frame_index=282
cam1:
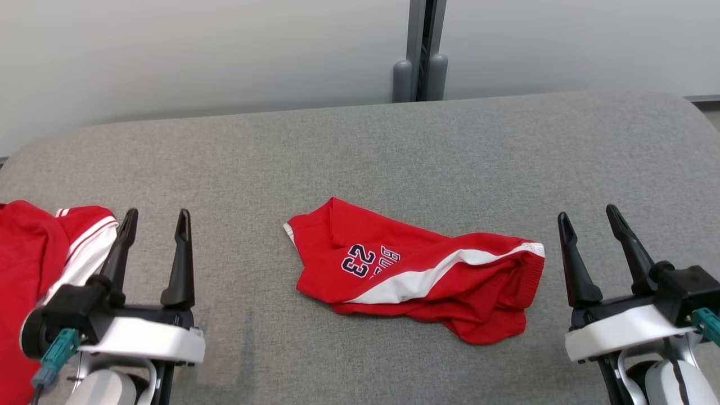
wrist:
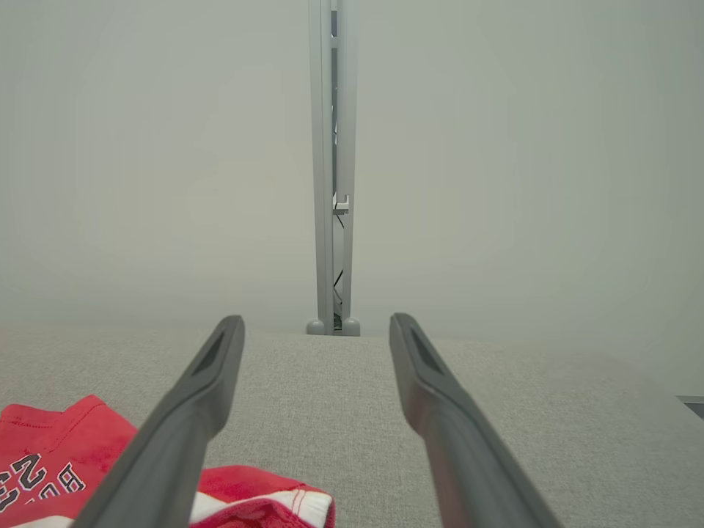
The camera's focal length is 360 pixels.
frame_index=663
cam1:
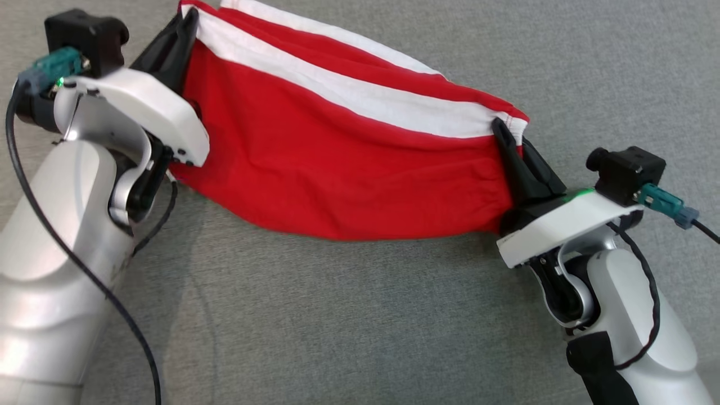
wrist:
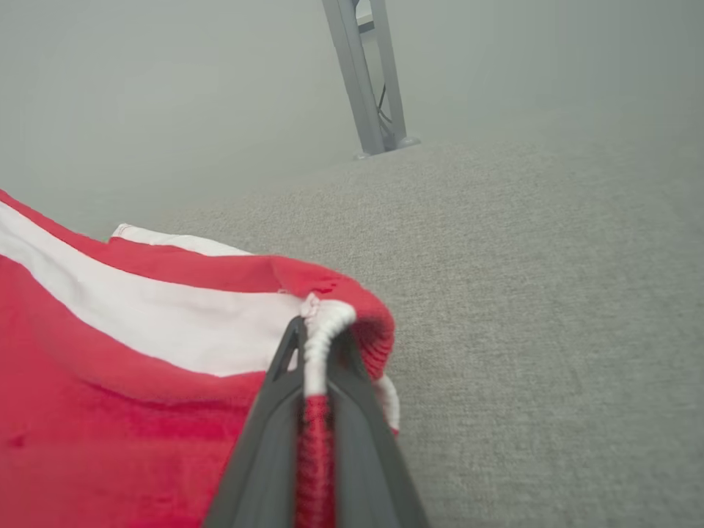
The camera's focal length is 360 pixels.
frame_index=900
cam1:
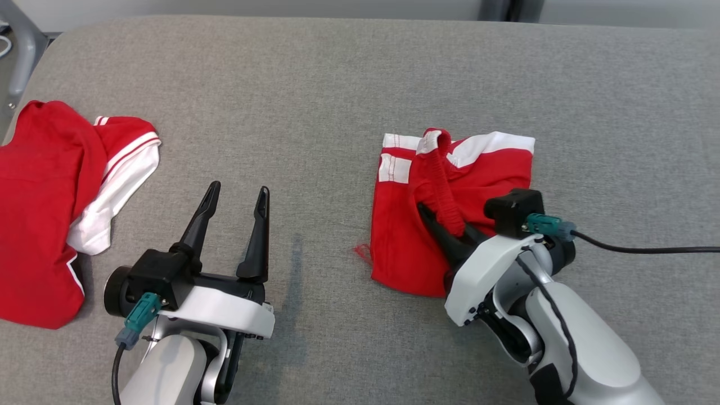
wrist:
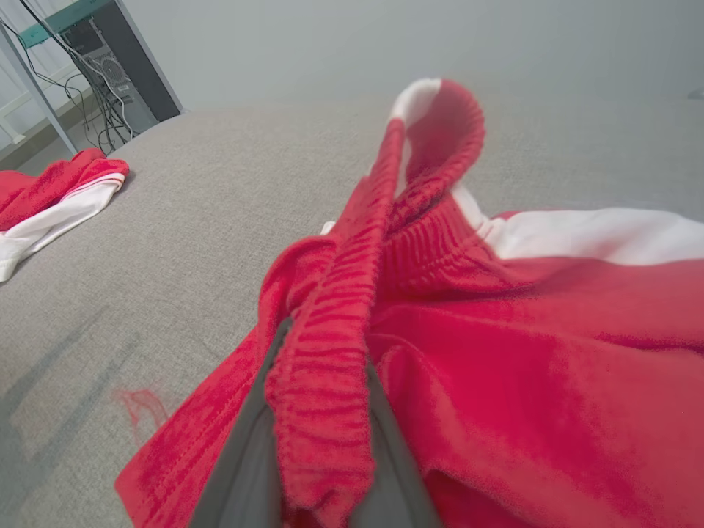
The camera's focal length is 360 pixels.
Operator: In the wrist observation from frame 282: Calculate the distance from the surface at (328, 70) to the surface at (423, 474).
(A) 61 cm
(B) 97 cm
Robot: (A) 61 cm
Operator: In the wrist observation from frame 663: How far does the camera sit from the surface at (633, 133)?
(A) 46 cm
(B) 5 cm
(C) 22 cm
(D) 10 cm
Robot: (C) 22 cm
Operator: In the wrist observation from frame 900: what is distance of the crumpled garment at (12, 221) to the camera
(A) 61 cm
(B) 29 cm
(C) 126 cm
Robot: (B) 29 cm
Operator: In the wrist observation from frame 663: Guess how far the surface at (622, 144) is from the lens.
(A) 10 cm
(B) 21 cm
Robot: (B) 21 cm
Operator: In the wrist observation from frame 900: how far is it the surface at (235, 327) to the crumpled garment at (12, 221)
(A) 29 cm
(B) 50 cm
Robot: (A) 29 cm
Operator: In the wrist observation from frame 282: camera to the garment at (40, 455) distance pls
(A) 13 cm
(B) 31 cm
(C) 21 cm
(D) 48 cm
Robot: (C) 21 cm
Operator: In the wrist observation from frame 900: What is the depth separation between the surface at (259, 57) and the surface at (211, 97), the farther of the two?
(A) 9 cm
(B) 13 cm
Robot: (B) 13 cm
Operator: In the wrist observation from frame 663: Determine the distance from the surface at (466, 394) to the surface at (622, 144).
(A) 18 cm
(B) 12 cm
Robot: (A) 18 cm
